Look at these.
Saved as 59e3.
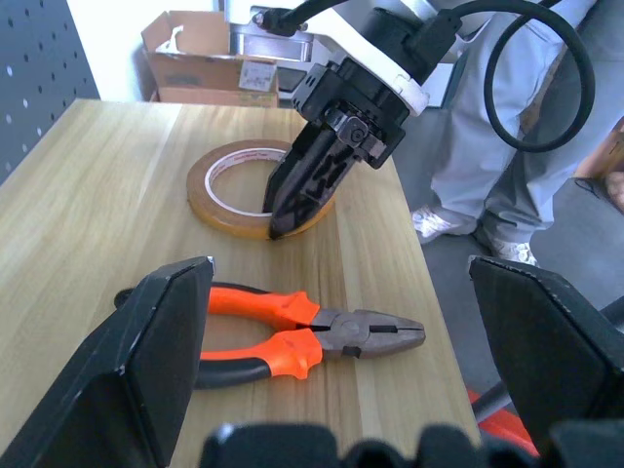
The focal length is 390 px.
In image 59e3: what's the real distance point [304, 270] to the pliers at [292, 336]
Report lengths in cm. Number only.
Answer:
6
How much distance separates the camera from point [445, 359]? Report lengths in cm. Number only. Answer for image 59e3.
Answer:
20
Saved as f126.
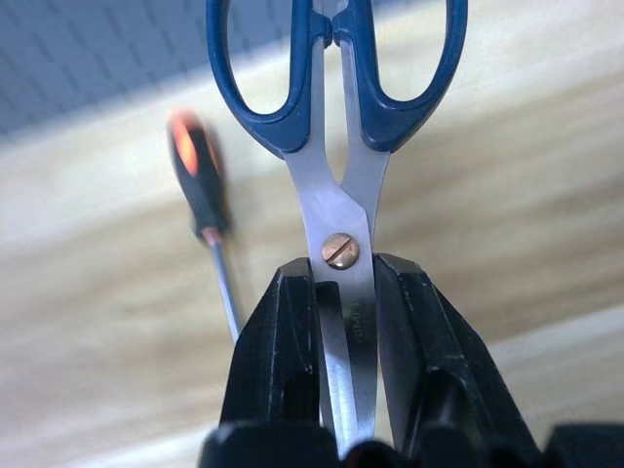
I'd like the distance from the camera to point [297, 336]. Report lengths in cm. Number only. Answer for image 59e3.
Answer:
18
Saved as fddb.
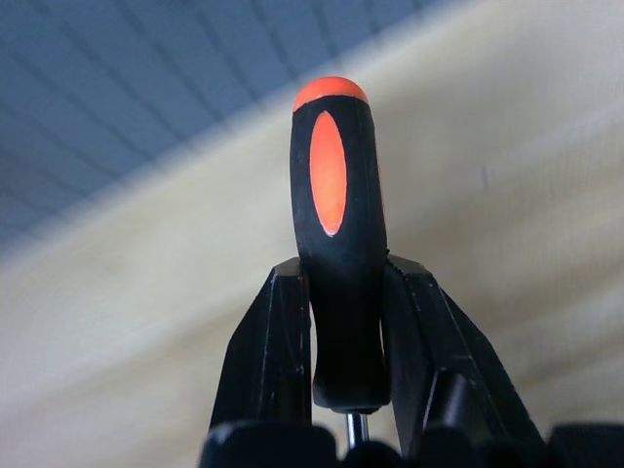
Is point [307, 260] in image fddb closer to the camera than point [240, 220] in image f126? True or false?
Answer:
True.
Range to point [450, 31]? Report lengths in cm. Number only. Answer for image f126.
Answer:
10
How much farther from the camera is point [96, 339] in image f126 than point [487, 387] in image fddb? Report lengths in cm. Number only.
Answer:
16
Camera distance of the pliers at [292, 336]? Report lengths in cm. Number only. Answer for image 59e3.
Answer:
18
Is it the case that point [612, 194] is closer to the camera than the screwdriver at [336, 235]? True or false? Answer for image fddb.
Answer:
False.
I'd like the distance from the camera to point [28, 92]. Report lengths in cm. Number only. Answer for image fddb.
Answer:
19
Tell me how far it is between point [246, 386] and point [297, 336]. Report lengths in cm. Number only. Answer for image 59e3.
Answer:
4
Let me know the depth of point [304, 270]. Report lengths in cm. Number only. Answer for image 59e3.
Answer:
24
